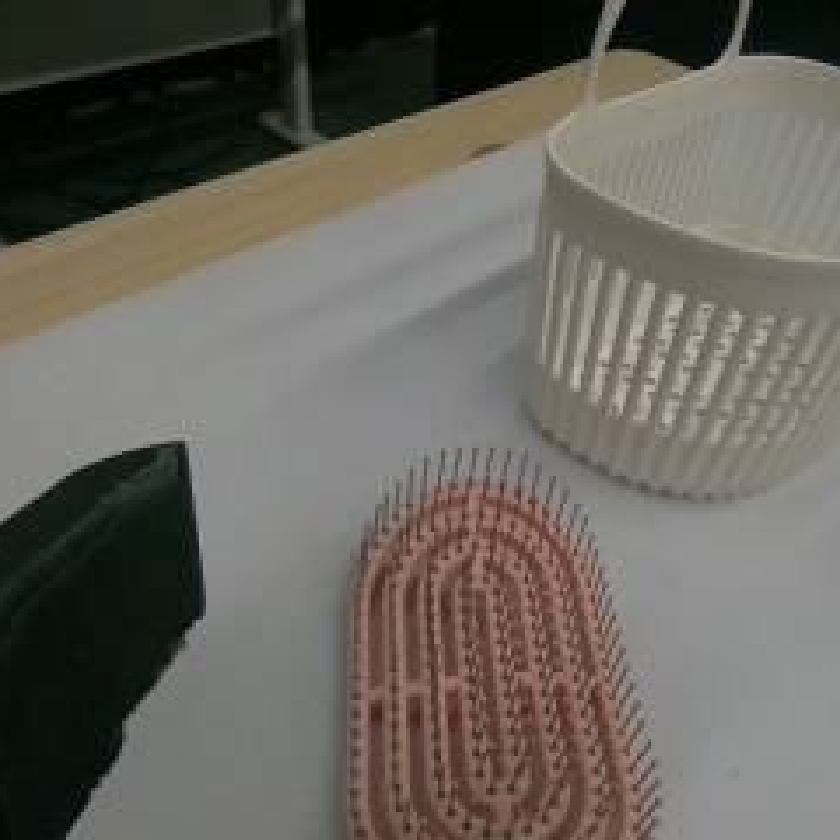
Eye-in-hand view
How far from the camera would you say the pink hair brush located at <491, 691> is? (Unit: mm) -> Roughly 195 mm.
